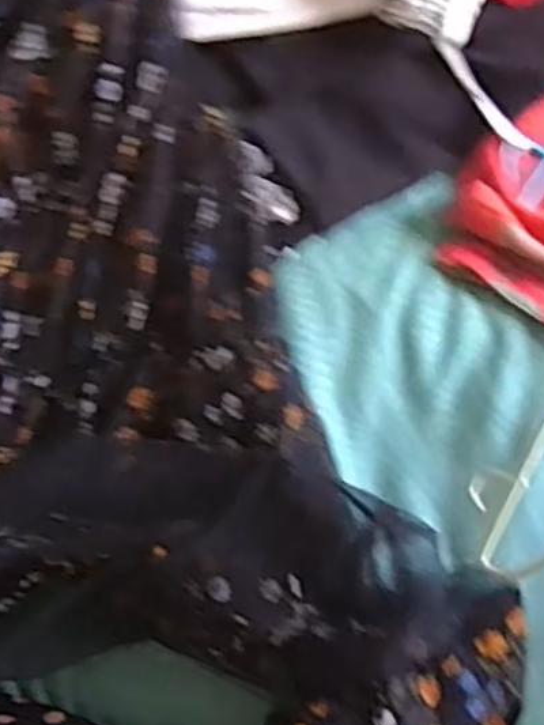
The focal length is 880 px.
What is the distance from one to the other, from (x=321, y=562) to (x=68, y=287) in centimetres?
24.2

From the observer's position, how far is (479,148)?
0.652m

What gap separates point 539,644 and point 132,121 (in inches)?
16.56

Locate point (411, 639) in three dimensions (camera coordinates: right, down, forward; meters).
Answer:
(0.076, 0.157, 0.504)

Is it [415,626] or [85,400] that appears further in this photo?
[85,400]

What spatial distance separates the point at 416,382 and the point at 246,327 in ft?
0.414

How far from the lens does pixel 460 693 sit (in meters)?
0.500

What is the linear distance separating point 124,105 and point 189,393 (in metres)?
0.206

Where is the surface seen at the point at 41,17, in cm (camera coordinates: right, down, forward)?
(-16.7, -24.8, 61.8)

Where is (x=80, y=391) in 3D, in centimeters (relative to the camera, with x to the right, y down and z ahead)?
(-12.6, 1.9, 56.2)

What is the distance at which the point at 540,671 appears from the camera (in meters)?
0.541

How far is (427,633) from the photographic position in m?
0.507

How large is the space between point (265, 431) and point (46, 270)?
0.187 metres

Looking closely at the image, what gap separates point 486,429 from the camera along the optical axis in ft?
1.924

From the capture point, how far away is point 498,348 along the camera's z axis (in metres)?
0.606

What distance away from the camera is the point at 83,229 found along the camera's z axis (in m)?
0.578

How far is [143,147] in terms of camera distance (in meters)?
0.595

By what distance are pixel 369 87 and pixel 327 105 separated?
3.6 centimetres

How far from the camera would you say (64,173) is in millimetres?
602
